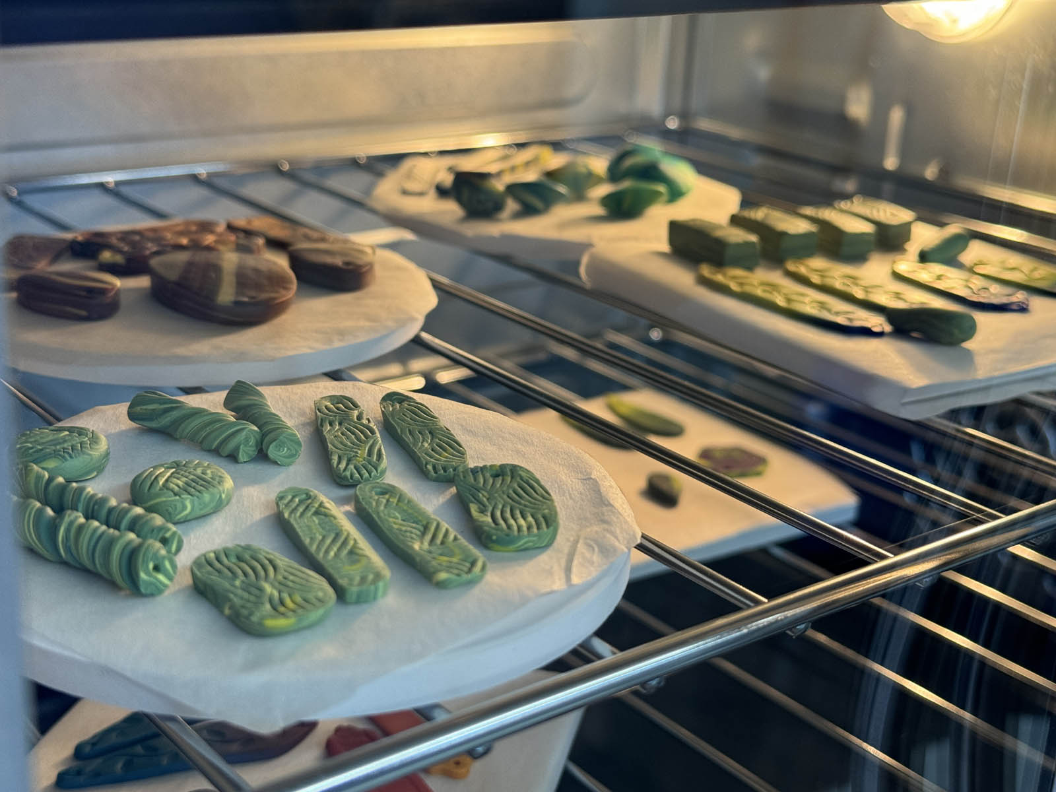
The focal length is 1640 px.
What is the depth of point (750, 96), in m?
0.730
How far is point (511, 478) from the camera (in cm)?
39.4
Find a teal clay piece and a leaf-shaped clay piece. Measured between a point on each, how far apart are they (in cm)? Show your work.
Teal clay piece: at (96, 507), depth ≈ 36.2 cm
Leaf-shaped clay piece: at (261, 589), depth ≈ 34.5 cm
Gap in the image plane ≈ 4.2 cm
Depth gap = 36.2 - 34.5 = 1.7 cm
Straight-line distance = √(gap in the image plane² + depth gap²) = √(4.2² + 1.7²) = 4.5 cm
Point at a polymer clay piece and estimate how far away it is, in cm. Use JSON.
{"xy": [790, 300], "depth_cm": 53.7}
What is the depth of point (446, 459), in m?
0.406
